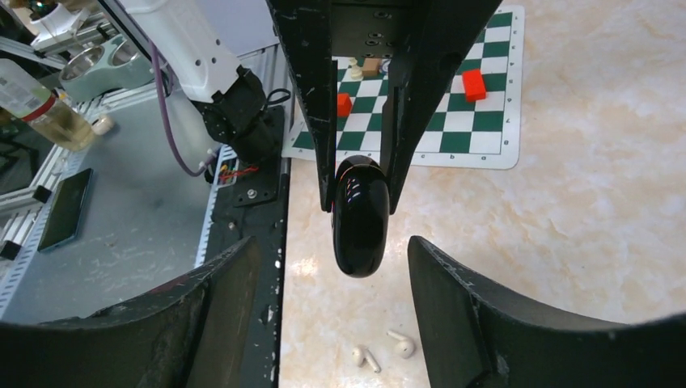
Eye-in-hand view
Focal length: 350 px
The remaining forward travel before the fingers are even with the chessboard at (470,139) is 10.6 inches.
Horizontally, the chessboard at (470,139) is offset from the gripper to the right.
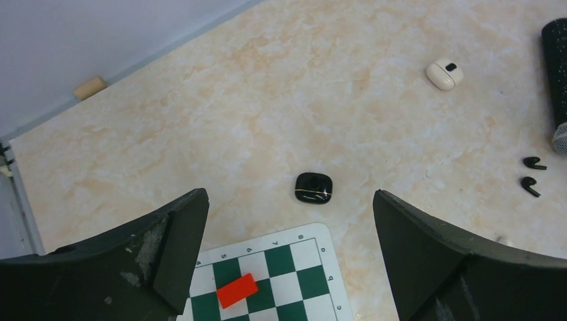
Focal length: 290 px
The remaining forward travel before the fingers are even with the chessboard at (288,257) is 2.9 inches.
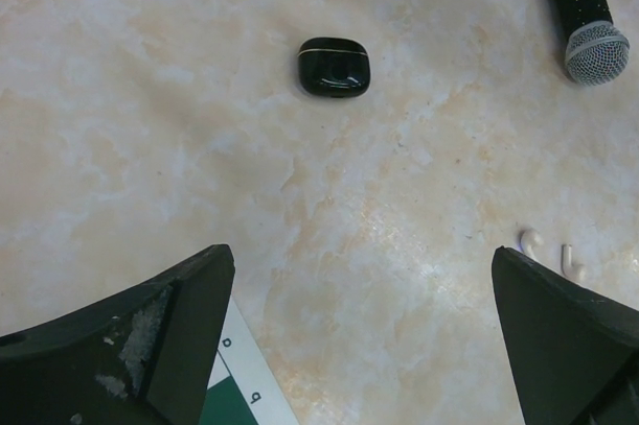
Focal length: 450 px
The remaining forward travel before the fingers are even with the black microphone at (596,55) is 10.2 inches.
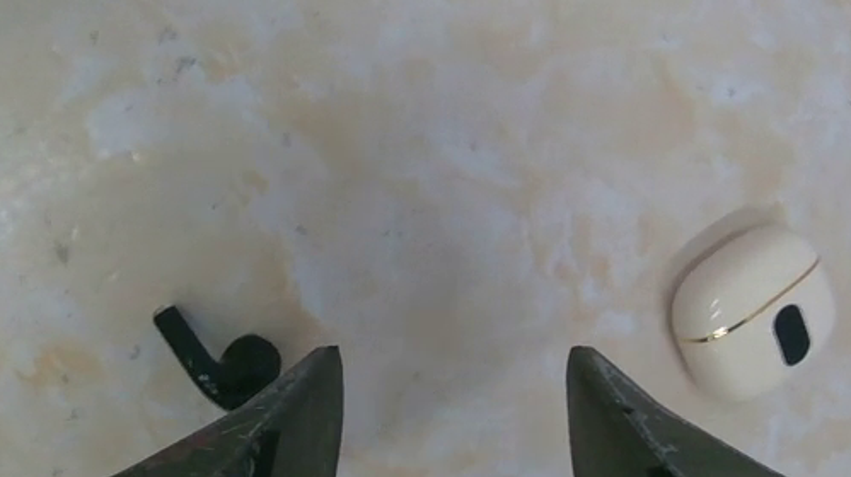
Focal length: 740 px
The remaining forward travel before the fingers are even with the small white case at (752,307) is 1.8 inches.
